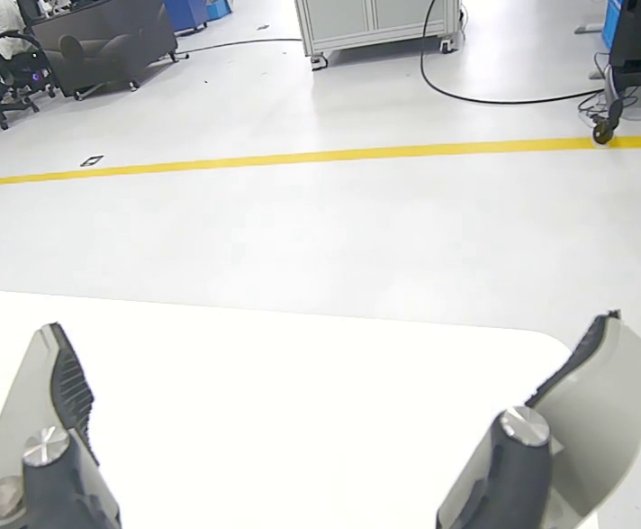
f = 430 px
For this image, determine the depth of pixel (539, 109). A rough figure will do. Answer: approx. 1.9 m
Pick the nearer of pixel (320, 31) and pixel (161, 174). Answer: pixel (161, 174)
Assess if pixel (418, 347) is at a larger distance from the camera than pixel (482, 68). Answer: no
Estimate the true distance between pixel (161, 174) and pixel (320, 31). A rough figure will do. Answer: approx. 1.4 m
